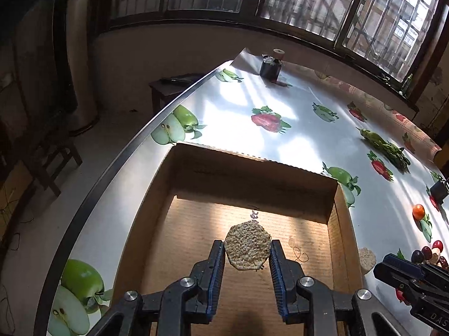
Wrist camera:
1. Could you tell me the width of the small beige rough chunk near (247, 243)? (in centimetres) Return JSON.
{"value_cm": 2.9}
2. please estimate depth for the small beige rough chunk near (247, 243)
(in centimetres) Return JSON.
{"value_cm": 11.8}
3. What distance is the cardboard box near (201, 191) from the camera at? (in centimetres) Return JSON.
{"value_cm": 21.0}
